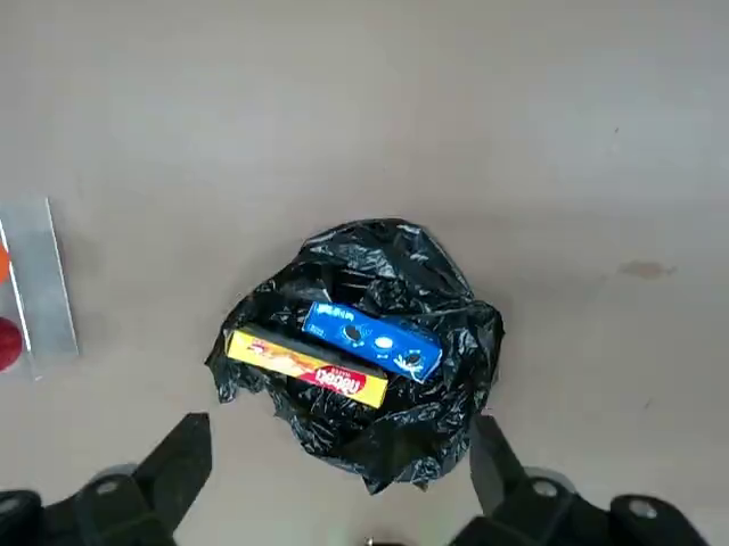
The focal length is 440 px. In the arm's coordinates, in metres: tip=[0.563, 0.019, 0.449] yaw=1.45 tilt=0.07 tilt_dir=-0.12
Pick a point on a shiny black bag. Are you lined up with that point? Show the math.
Shiny black bag: pixel (383, 267)
Spot straight below the gripper: (364, 260)
Gap right in the picture: about 0.022 m
Gap up in the picture: about -0.007 m
Picture right, in the arm's axes = (cos(yaw), sin(yaw)) = (cos(1.45), sin(1.45)) = (0.121, 0.993)
Picture up, in the arm's axes = (-sin(yaw), cos(yaw)) = (-0.993, 0.121)
Move = gap right * picture right + gap up * picture up = 0.022 * (0.121, 0.993) + (-0.007) * (-0.993, 0.121) = (0.010, 0.021) m
Goal = tip + move = (0.563, 0.019) + (0.010, 0.021) = (0.573, 0.040) m
Length of the move = sqrt(0.010^2 + 0.021^2) = 0.023 m
Lined up (within 0.02 m)? 0.023 >= 0.02, so no
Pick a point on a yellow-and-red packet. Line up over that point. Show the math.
Yellow-and-red packet: pixel (360, 383)
Spot straight below the gripper: (364, 260)
Gap right in the picture: about -0.006 m
Gap up in the picture: about -0.153 m
Picture right, in the arm's axes = (cos(yaw), sin(yaw)) = (cos(1.45), sin(1.45)) = (0.121, 0.993)
Picture up, in the arm's axes = (-sin(yaw), cos(yaw)) = (-0.993, 0.121)
Move = gap right * picture right + gap up * picture up = -0.006 * (0.121, 0.993) + (-0.153) * (-0.993, 0.121) = (0.151, -0.024) m
Goal = tip + move = (0.563, 0.019) + (0.151, -0.024) = (0.714, -0.005) m
Length of the move = sqrt(0.151^2 + (-0.024)^2) = 0.153 m
Lined up before moving (within 0.02 m)? 0.153 >= 0.02, so no
